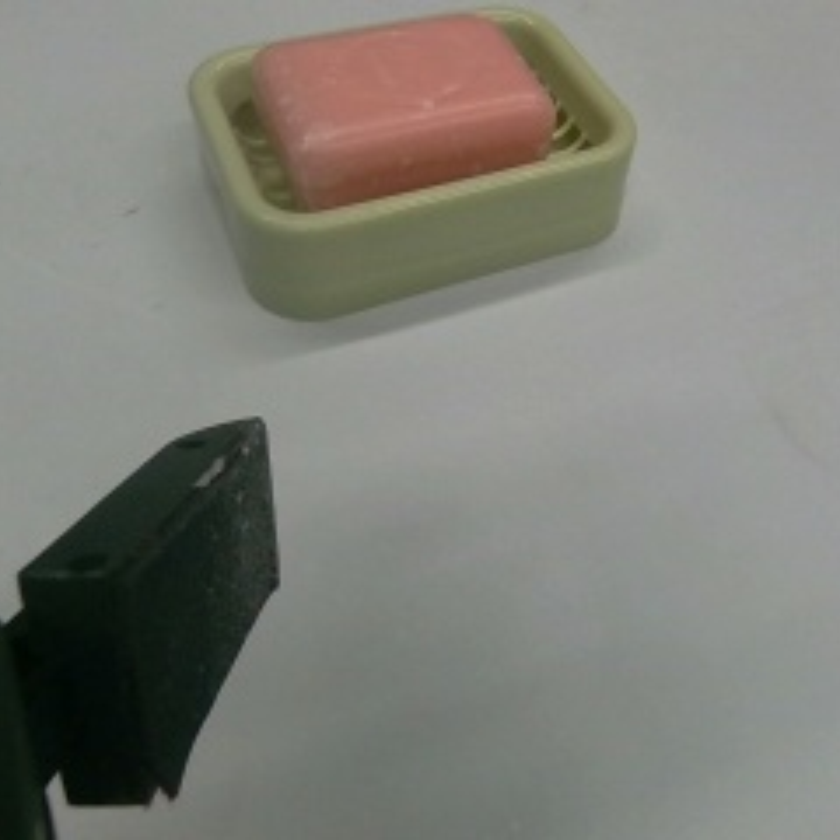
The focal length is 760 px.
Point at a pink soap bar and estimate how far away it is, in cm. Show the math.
Location: (404, 106)
Endpoints: (269, 133), (533, 76)
Span in pixels = sqrt((533 - 269)**2 + (133 - 76)**2) = 270 px
Real span ~ 7.6 cm
Distance = focal length * real span / span in pixels = 760 * 7.6 / 270 = 21.4 cm
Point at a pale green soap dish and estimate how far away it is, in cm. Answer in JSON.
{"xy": [337, 260], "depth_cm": 20.4}
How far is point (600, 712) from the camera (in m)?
0.168
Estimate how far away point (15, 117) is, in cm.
25.1
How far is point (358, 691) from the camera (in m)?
0.166
